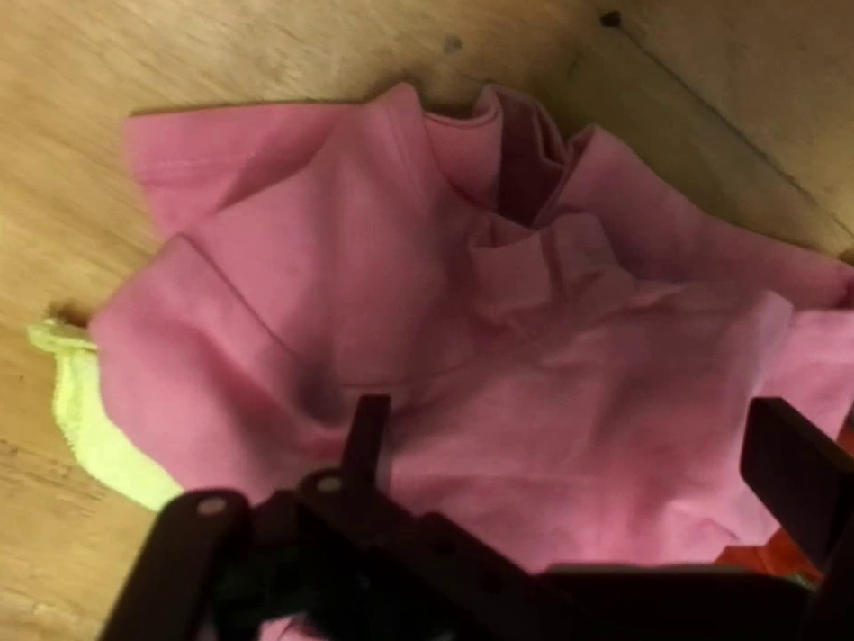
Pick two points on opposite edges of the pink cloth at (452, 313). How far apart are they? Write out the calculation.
Physical span: about 21.4 cm
Endpoints: (165, 245), (848, 407)
Span in pixels = sqrt((848 - 165)^2 + (407 - 245)^2) = 702 px
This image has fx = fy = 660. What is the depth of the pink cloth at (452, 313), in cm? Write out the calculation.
Distance from the camera = focal length * physical span / span in pixels = 660 * 21.4 / 702 = 20.1 cm
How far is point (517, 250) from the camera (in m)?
0.19
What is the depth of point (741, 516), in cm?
18.7
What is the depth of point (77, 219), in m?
0.21
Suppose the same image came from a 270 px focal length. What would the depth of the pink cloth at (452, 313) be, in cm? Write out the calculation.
Distance from the camera = focal length * physical span / span in pixels = 270 * 21.4 / 702 = 8.2 cm
